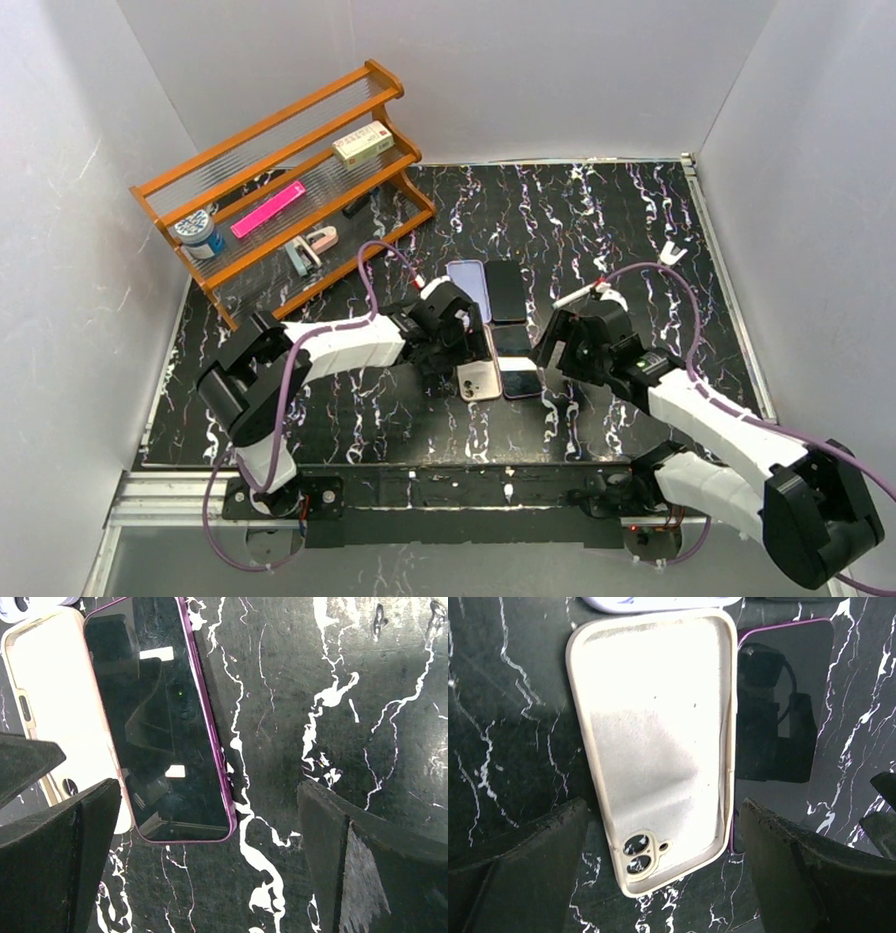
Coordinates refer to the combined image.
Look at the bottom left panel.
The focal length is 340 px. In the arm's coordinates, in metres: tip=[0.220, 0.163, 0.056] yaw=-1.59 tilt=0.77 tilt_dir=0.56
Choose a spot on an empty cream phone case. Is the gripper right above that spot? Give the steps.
Empty cream phone case: pixel (51, 688)
Spot straight below the gripper: (248, 760)
Gap right in the picture ≈ -0.149 m
Gap up in the picture ≈ 0.034 m
Picture right, in the arm's axes = (cos(yaw), sin(yaw)) = (cos(-1.59), sin(-1.59)) = (-0.019, -1.000)
Picture up, in the arm's axes = (-sin(yaw), cos(yaw)) = (1.000, -0.019)
Move = gap right × picture right + gap up × picture up = -0.149 × (-0.019, -1.000) + 0.034 × (1.000, -0.019) = (0.037, 0.148) m
New position = tip + move = (0.220, 0.163) + (0.037, 0.148) = (0.257, 0.311) m
Distance to move = √(0.037² + 0.148²) = 0.153 m
Lined up (within 0.02 m)? 0.153 ≥ 0.02, so no
